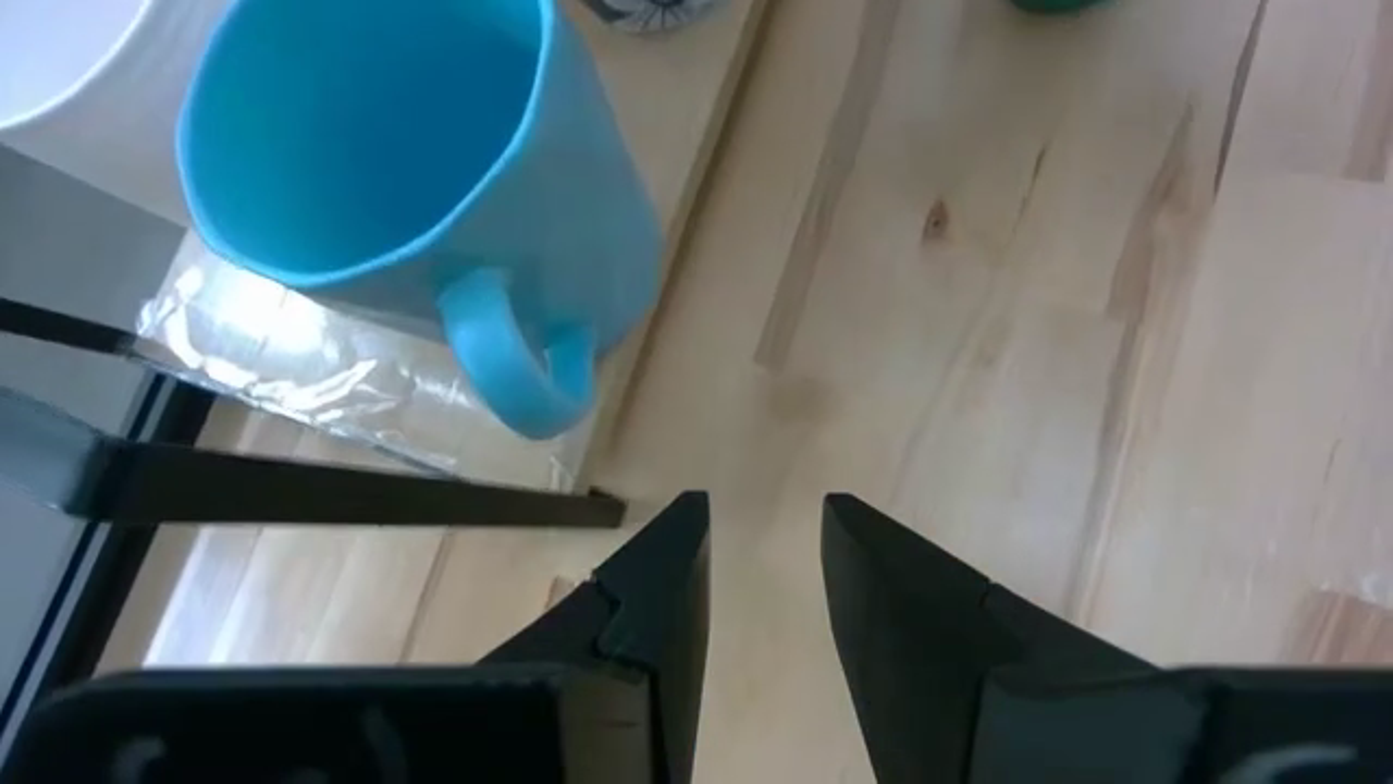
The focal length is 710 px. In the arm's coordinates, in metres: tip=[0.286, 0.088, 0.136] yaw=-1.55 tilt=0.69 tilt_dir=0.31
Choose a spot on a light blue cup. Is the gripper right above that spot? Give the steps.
Light blue cup: pixel (408, 173)
Where the gripper would land: (827, 573)
Gap right in the picture: about -0.102 m
Gap up in the picture: about 0.102 m
Picture right, in the arm's axes = (cos(yaw), sin(yaw)) = (cos(-1.55), sin(-1.55)) = (0.021, -1.000)
Picture up, in the arm's axes = (-sin(yaw), cos(yaw)) = (1.000, 0.021)
Move = gap right * picture right + gap up * picture up = -0.102 * (0.021, -1.000) + 0.102 * (1.000, 0.021) = (0.100, 0.104) m
Goal = tip + move = (0.286, 0.088) + (0.100, 0.104) = (0.386, 0.192) m
Distance to move = sqrt(0.100^2 + 0.104^2) = 0.144 m
Lined up (within 0.02 m)? 0.144 >= 0.02, so no
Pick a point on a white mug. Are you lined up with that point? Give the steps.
White mug: pixel (99, 55)
Where the gripper would land: (827, 573)
Gap right in the picture: about -0.160 m
Gap up in the picture: about 0.117 m
Picture right, in the arm's axes = (cos(yaw), sin(yaw)) = (cos(-1.55), sin(-1.55)) = (0.021, -1.000)
Picture up, in the arm's axes = (-sin(yaw), cos(yaw)) = (1.000, 0.021)
Move = gap right * picture right + gap up * picture up = -0.160 * (0.021, -1.000) + 0.117 * (1.000, 0.021) = (0.114, 0.162) m
Goal = tip + move = (0.286, 0.088) + (0.114, 0.162) = (0.400, 0.250) m
Distance to move = sqrt(0.114^2 + 0.162^2) = 0.198 m
Lined up (within 0.02 m)? 0.198 >= 0.02, so no
